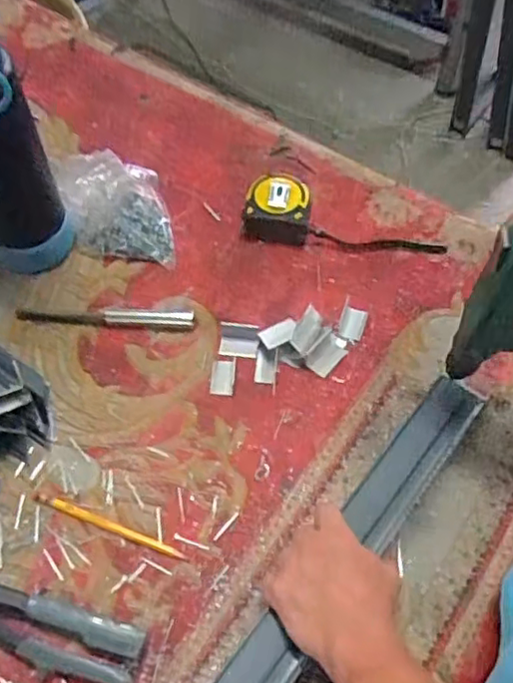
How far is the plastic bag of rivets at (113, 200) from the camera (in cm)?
72.9
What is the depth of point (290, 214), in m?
0.731
